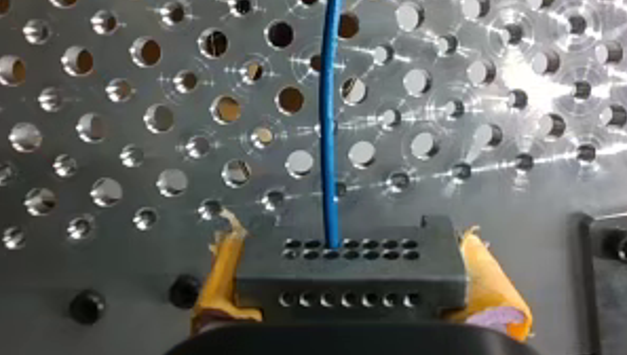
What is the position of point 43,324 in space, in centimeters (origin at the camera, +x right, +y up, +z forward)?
(-8.5, -4.6, 20.6)

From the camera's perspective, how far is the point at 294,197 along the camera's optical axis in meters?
0.200

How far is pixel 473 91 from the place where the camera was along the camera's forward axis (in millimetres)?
196

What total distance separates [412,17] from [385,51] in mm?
13

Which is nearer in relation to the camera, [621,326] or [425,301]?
[425,301]

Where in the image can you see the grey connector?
[355,254]

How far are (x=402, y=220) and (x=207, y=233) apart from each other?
2.43 inches

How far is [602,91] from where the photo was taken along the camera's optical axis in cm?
19.7

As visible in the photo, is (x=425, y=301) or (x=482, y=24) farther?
(x=482, y=24)

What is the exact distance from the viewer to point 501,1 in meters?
0.192

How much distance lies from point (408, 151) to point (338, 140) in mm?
22

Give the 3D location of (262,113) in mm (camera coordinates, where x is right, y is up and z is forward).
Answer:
(-16, 20, 196)

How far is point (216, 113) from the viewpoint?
0.196 meters

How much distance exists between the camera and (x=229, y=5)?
0.191 meters

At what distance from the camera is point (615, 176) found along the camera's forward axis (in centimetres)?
20.1

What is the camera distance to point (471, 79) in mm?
196

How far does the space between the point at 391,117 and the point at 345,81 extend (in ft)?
0.061

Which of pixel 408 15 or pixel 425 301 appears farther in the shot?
pixel 408 15
